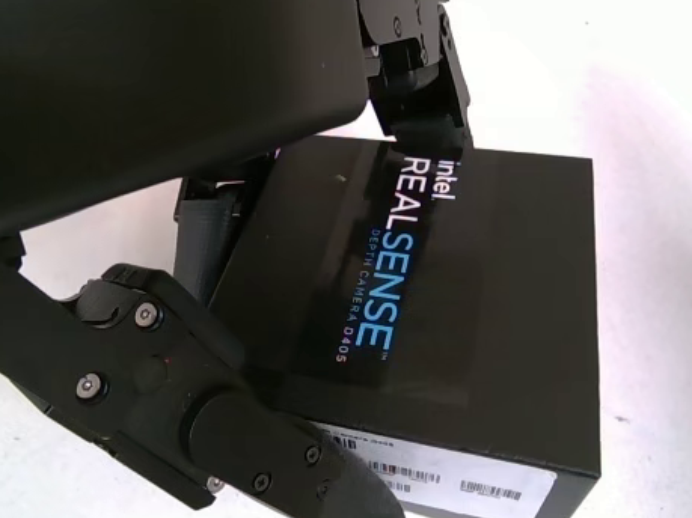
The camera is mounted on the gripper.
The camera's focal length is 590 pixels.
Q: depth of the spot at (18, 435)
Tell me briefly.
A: The spot at (18, 435) appears at a camera distance of 207 mm.
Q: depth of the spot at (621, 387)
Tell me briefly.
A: The spot at (621, 387) appears at a camera distance of 257 mm.
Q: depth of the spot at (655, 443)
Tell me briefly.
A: The spot at (655, 443) appears at a camera distance of 249 mm.
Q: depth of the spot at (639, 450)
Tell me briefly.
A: The spot at (639, 450) appears at a camera distance of 246 mm.
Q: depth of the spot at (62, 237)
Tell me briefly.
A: The spot at (62, 237) appears at a camera distance of 255 mm.
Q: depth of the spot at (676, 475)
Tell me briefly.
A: The spot at (676, 475) appears at a camera distance of 244 mm.
